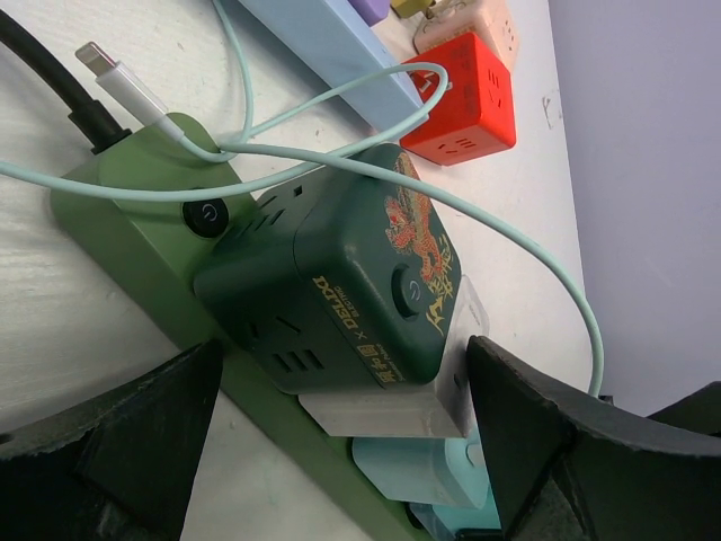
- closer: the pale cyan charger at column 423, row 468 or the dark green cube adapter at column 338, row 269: dark green cube adapter
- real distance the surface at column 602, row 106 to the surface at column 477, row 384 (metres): 0.702
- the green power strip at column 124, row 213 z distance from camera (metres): 0.119
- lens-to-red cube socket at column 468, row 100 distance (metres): 0.262
